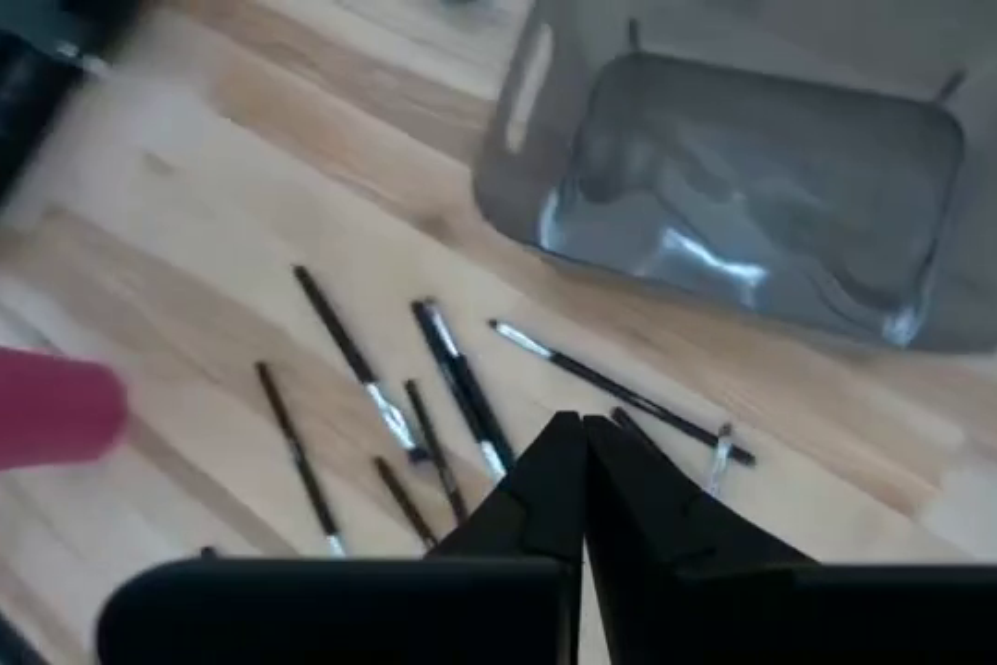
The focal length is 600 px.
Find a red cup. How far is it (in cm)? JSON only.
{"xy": [32, 407], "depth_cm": 29.8}
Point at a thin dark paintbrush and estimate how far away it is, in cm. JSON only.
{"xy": [503, 329], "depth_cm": 30.3}
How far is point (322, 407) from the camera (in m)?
0.32
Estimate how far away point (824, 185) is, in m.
0.28
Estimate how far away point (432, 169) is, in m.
0.33
